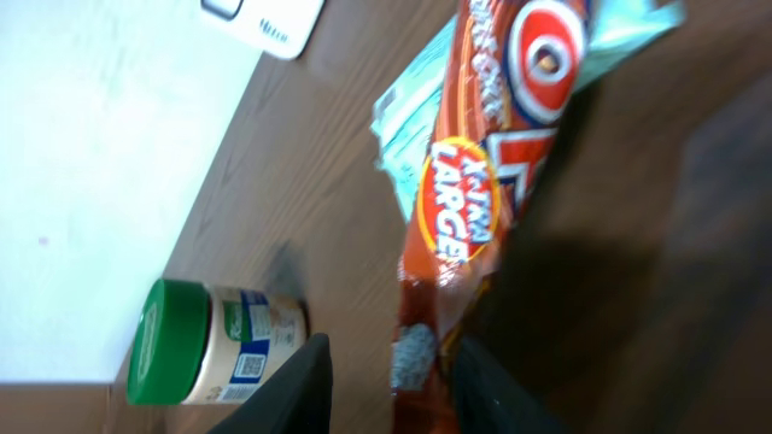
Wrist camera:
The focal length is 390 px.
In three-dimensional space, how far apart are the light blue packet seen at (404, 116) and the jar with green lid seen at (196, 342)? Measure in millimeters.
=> about 148 mm
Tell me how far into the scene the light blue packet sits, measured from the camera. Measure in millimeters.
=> about 168 mm
